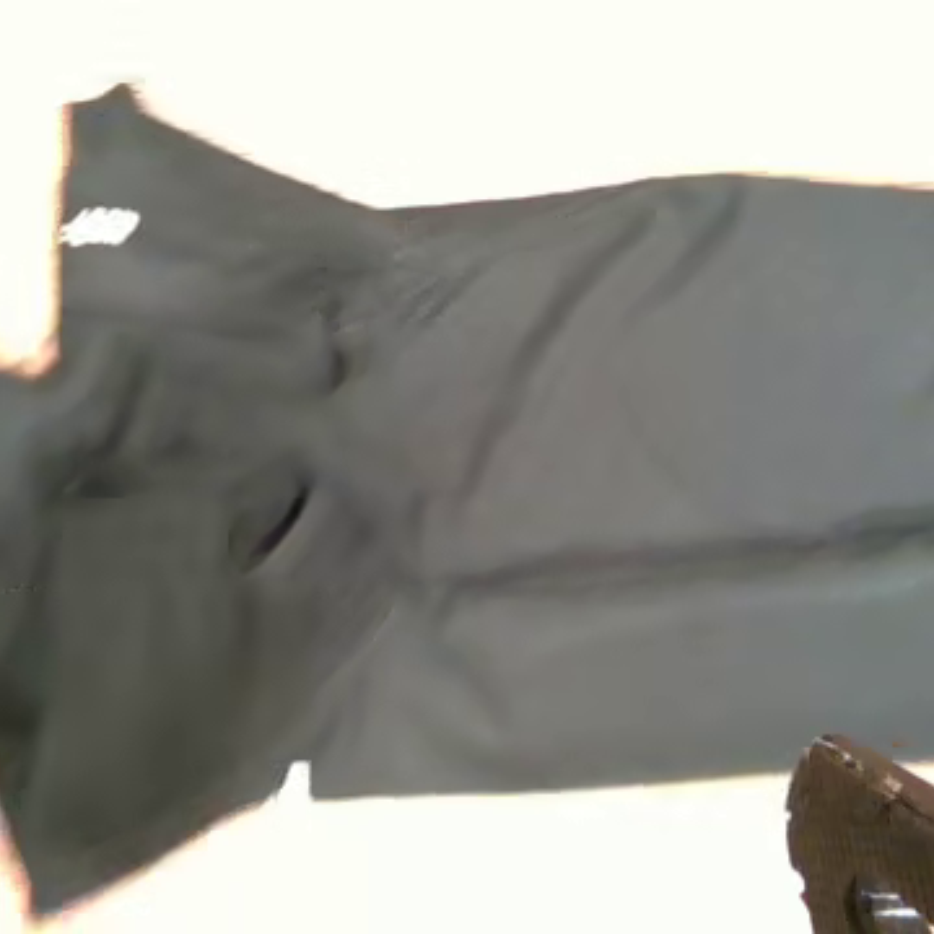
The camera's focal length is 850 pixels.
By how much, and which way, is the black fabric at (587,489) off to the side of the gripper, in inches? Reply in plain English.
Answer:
Compared with the fingertips, the black fabric at (587,489) sits off to the side by 3.6 in right.
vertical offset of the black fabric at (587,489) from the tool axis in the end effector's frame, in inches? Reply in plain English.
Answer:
The gripper's vertical error to the black fabric at (587,489), expressed in its own frame, is 4.6 in down.
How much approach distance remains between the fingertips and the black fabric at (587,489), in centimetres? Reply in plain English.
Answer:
In the gripper's forward direction, the gap from the tips to the black fabric at (587,489) measures 29.2 cm.
